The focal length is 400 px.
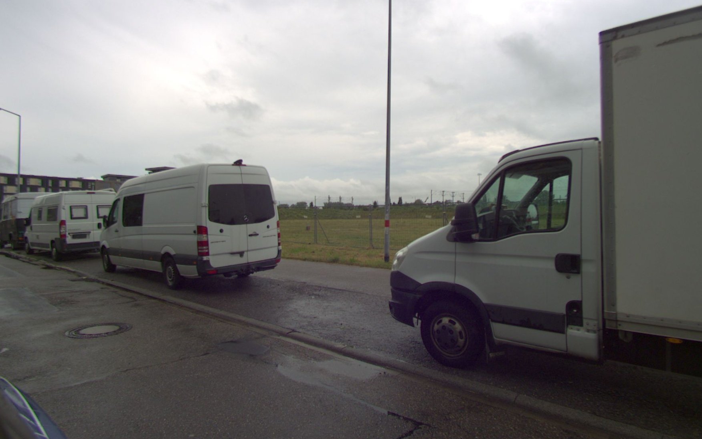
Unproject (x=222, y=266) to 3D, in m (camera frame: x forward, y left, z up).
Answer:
(7.85, 2.53, -0.89)

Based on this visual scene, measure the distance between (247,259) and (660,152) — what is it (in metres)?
7.05

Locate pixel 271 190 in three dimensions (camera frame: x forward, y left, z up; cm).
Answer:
(884, 177, 63)

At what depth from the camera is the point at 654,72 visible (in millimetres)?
2851

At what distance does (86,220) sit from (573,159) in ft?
52.2

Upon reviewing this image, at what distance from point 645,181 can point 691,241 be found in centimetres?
48

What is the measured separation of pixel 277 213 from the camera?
8.96 m

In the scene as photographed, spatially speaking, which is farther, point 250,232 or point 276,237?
point 276,237

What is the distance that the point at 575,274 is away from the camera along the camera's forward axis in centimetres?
332

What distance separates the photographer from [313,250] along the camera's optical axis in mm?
15714

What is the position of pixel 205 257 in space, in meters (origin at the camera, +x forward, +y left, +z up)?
(7.66, 2.80, -0.71)

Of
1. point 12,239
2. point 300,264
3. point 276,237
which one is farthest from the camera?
point 12,239

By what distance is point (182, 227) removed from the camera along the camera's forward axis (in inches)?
319

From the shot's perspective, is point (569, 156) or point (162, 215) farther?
point (162, 215)

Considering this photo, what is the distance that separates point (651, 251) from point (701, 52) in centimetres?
134

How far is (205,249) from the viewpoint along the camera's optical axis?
7720 mm

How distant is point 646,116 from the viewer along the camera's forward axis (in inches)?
114

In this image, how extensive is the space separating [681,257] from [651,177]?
0.57 meters

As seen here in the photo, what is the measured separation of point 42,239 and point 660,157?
1871 cm

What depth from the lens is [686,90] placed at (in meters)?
2.76

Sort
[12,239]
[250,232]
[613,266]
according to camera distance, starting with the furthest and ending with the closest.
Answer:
[12,239]
[250,232]
[613,266]

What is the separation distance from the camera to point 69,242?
14.0 m

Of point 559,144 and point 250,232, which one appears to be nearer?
point 559,144
